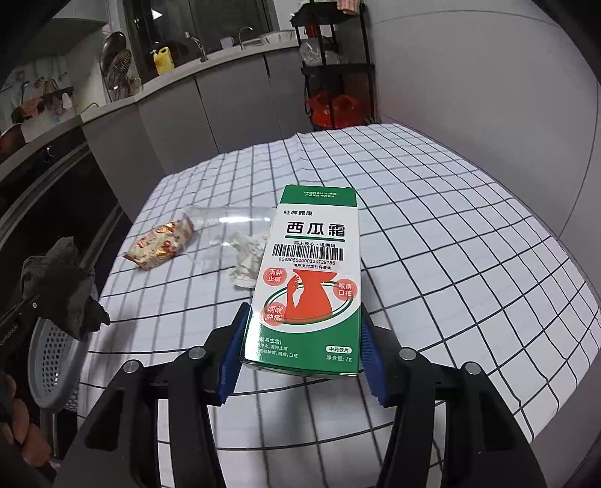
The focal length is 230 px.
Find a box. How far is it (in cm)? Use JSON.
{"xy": [303, 327], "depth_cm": 9.7}
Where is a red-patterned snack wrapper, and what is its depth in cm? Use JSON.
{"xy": [163, 241], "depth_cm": 27.7}
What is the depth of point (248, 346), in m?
0.092
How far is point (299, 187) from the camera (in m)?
0.156
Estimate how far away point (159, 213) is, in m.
0.395
